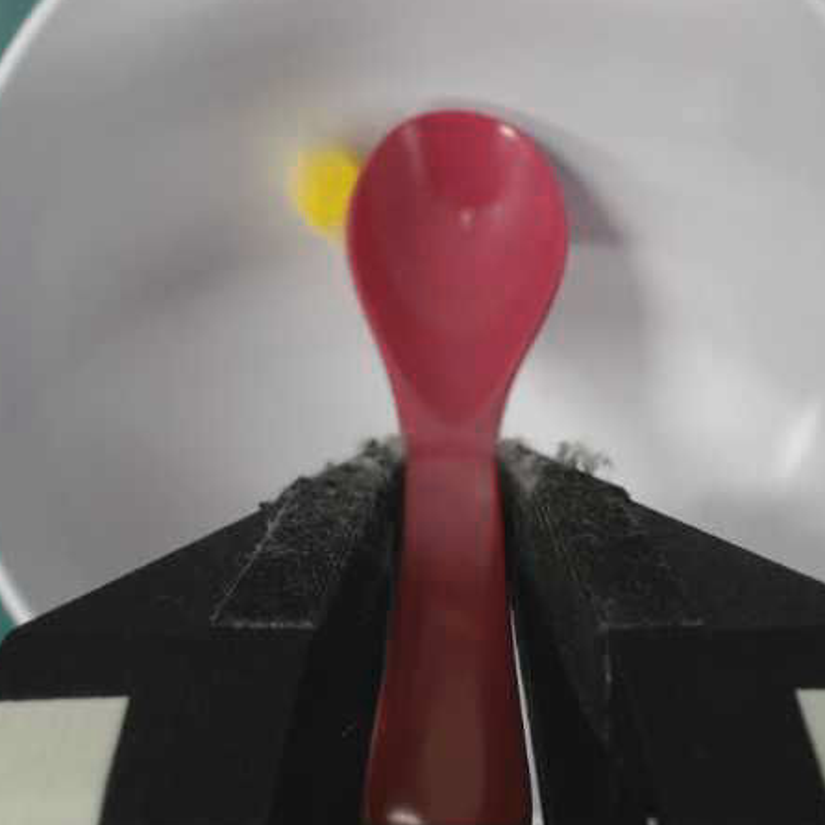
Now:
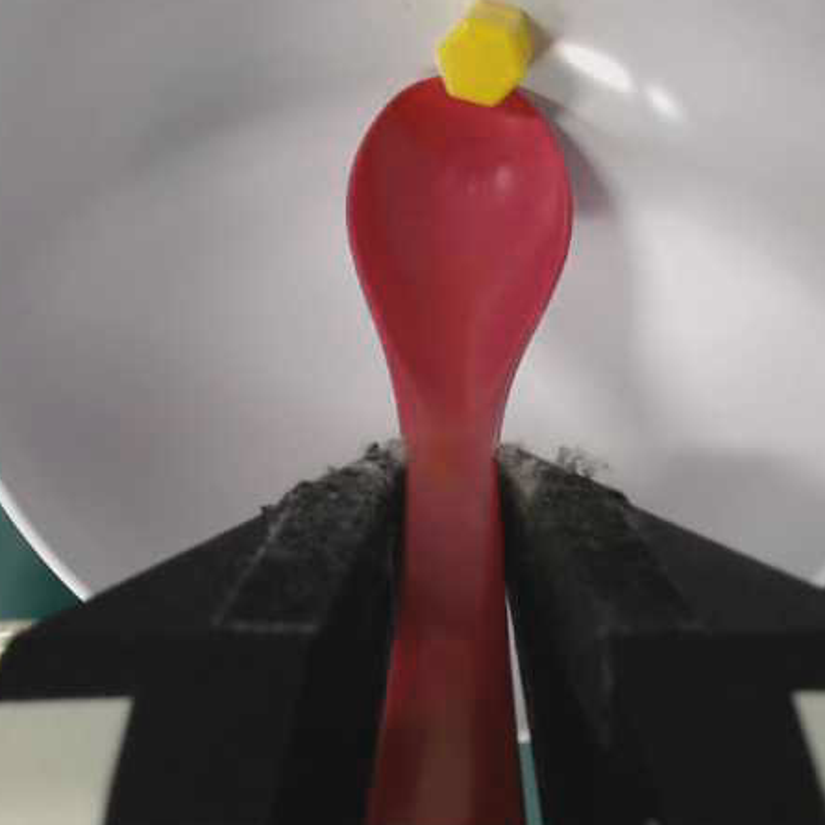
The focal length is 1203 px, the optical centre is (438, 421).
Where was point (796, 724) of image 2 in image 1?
on the gripper
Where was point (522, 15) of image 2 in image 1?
moved
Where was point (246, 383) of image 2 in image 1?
[250, 496]
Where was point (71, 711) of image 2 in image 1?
on the gripper
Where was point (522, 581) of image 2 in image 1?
on the gripper
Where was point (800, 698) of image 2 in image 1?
on the gripper
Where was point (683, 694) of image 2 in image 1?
on the gripper
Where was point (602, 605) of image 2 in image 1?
on the gripper
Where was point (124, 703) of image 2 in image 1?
on the gripper
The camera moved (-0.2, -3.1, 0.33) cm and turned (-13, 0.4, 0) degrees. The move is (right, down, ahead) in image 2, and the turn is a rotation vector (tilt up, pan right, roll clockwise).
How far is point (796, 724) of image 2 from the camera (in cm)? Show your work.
In image 1: it moves with the camera, so can't triangulate
Depth by eye ~ 7.7 cm
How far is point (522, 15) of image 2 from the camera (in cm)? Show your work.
In image 1: it moved, so can't triangulate
Depth by eye ~ 20.7 cm
